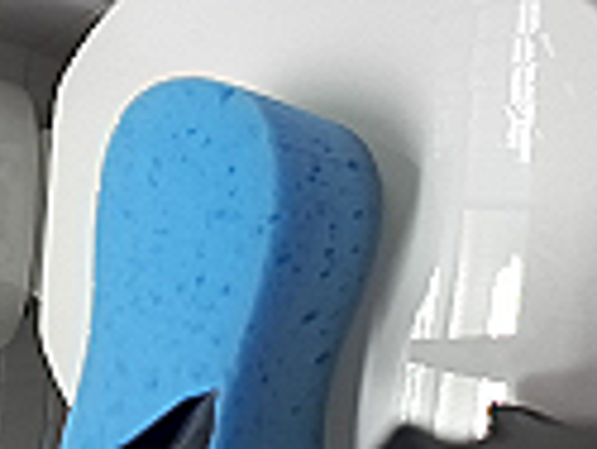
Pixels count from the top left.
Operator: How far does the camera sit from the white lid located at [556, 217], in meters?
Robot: About 0.130 meters.
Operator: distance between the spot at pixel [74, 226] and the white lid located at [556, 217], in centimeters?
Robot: About 37.9 centimeters.
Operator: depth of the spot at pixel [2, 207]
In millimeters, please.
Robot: About 454 millimeters.
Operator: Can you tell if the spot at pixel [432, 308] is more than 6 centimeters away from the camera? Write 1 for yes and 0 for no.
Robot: 1
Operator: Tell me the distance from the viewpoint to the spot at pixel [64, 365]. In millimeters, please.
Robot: About 373 millimeters.
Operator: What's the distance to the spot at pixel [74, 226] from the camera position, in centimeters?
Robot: About 37.7 centimeters.
